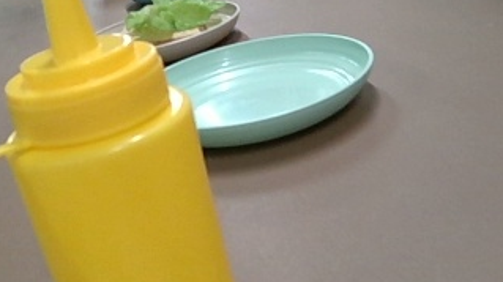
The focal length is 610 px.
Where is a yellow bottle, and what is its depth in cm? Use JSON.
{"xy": [109, 167], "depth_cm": 13.2}
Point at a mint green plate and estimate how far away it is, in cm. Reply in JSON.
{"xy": [264, 89], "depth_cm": 51.0}
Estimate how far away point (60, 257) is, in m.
0.143
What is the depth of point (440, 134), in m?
0.383
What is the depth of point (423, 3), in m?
0.657
